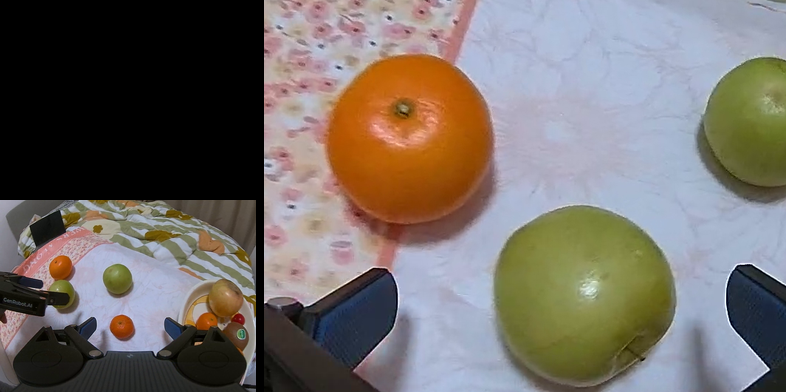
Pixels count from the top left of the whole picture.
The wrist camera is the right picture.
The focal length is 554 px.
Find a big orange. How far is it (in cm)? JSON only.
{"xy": [409, 137], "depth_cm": 16.7}
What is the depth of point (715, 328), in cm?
19.4
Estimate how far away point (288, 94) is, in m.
0.21
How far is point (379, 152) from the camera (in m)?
0.17
